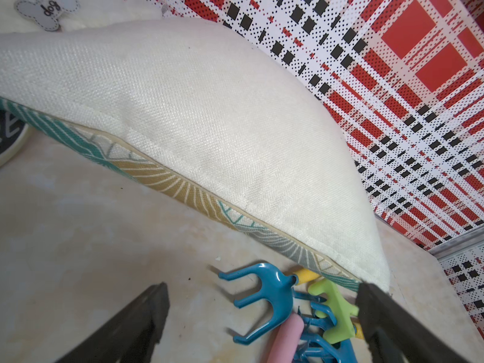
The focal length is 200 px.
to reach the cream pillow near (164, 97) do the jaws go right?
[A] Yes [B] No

B

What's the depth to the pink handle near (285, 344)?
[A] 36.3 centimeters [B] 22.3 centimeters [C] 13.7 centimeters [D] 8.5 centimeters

B

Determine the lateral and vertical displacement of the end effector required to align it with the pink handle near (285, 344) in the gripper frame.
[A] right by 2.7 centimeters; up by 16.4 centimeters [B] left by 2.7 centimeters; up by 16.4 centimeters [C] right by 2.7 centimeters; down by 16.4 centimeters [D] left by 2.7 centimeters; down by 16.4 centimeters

C

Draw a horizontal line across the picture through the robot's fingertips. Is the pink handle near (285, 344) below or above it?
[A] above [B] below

B

